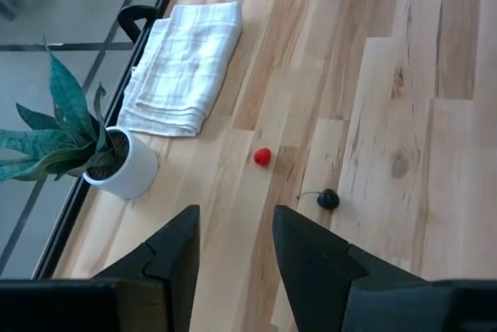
Q: As a shutter curtain closes across the frame starting from the right, which is hidden last, the red berry at (262, 156) or the potted plant?
A: The potted plant
Q: To keep the red berry at (262, 156) from colliding with the potted plant, which sideways direction in the image should it not be moved, left or right?
A: Left
Q: Where should a text box go to avoid covering the small dark berry at (328, 199), right or left?
A: Left
Q: If the right half of the photo were blacked out, could you still see the small dark berry at (328, 199)?
A: No
